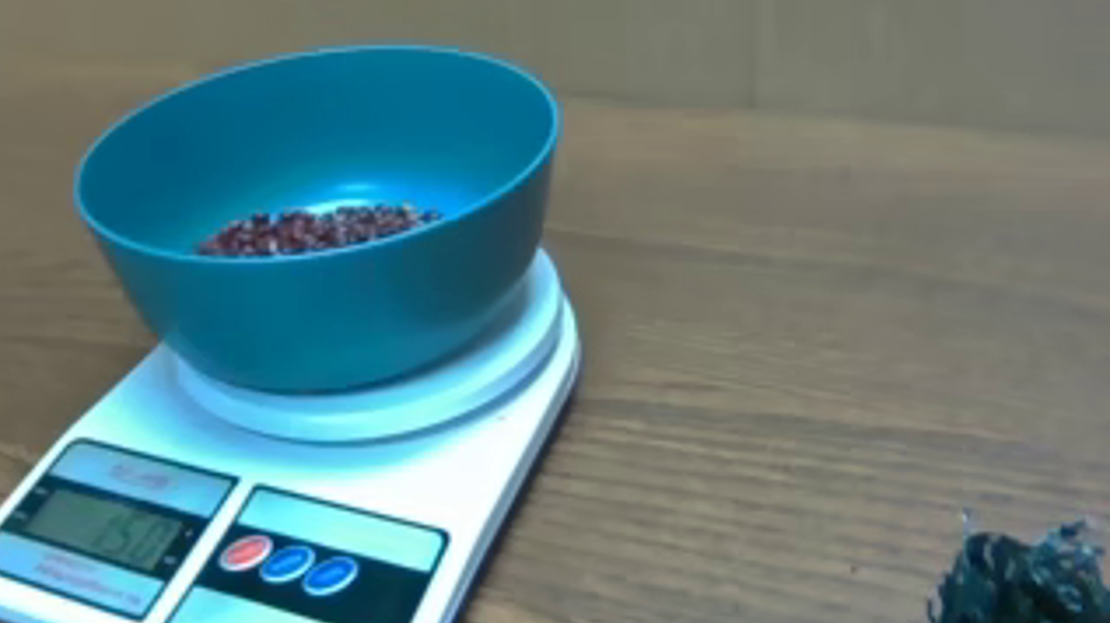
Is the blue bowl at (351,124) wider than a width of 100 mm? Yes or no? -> Yes.
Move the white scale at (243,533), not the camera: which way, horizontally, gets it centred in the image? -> right
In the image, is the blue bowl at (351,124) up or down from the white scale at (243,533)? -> up
